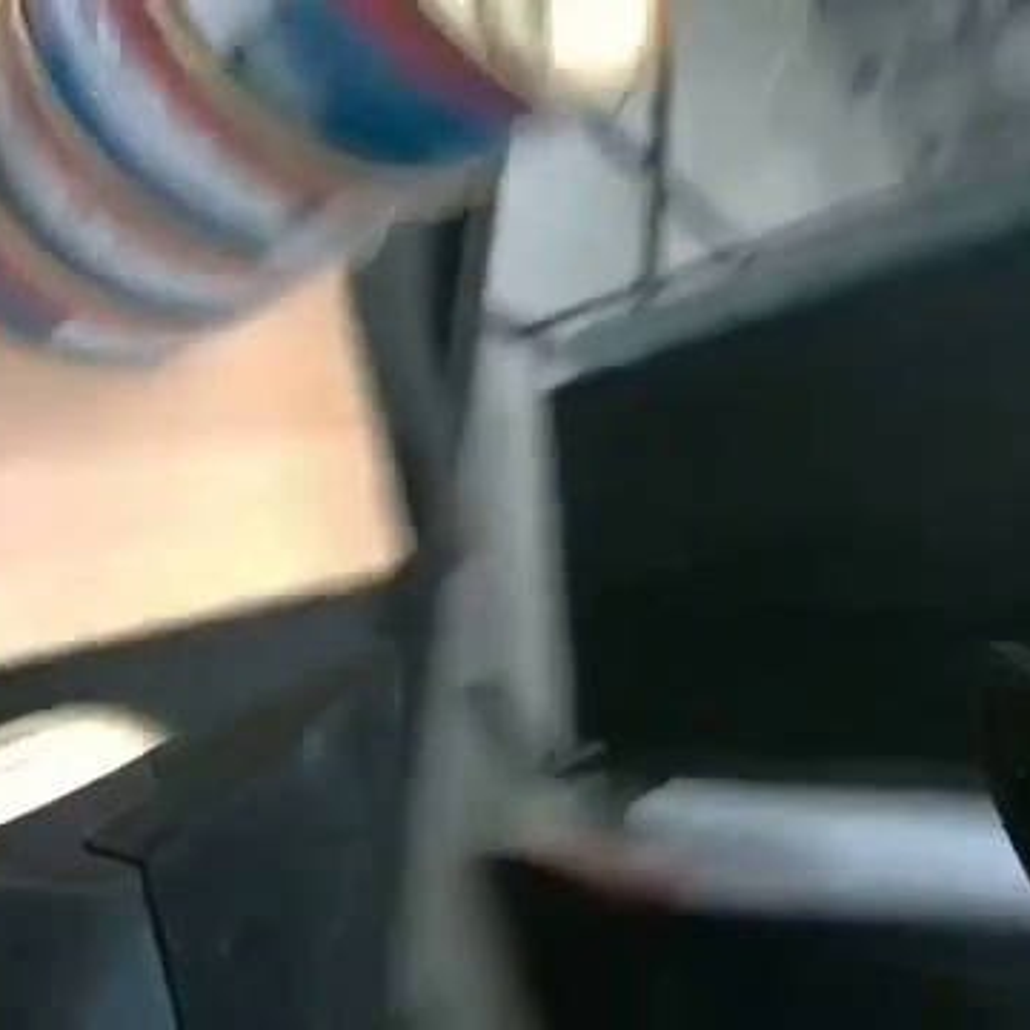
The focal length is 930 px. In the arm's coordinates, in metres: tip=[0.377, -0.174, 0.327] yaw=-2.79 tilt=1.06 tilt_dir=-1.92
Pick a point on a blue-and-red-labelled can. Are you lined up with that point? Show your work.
Blue-and-red-labelled can: pixel (115, 233)
Spot straight below the gripper: (74, 776)
Error right in the image ≈ -0.042 m, ignoring height (the point only appears right of the landing spot because of the viewpoint)
Error up in the image ≈ 0.092 m
Image right, in the arm's axes = (cos(yaw), sin(yaw)) = (cos(-2.79), sin(-2.79)) = (-0.939, -0.344)
Image up, in the arm's axes = (-sin(yaw), cos(yaw)) = (0.344, -0.939)
Move = error right × image right + error up × image up = -0.042 × (-0.939, -0.344) + 0.092 × (0.344, -0.939) = (0.071, -0.072) m
New position = tip + move = (0.377, -0.174) + (0.071, -0.072) = (0.448, -0.246) m
Length of the move = √(0.071² + (-0.072)²) = 0.101 m
Lined up (within 0.02 m)? 0.101 ≥ 0.02, so no
